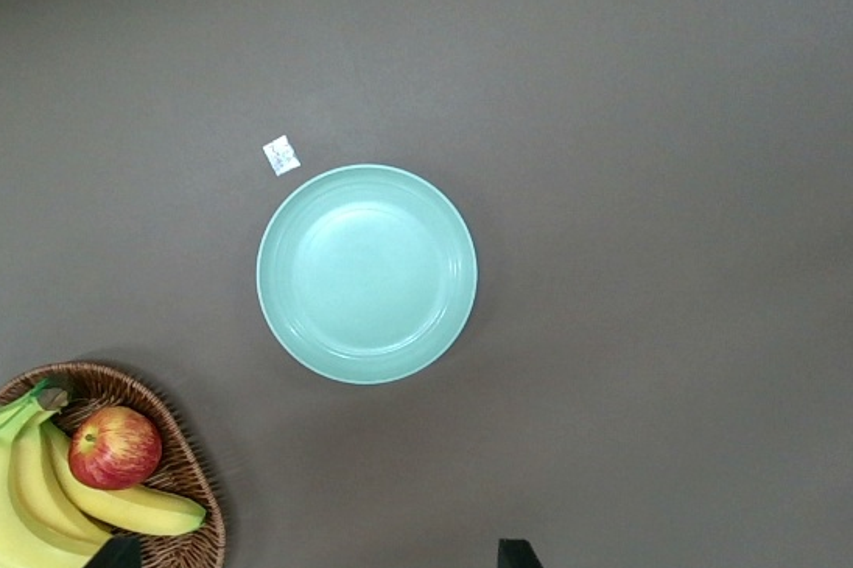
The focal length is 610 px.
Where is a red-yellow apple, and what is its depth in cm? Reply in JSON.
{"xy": [117, 447], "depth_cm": 52.4}
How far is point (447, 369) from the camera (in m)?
0.580
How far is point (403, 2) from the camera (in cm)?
52.3
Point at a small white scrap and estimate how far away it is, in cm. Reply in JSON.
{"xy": [282, 156], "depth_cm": 54.5}
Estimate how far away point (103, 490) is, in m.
0.544
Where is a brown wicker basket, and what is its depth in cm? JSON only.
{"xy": [175, 565], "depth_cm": 60.5}
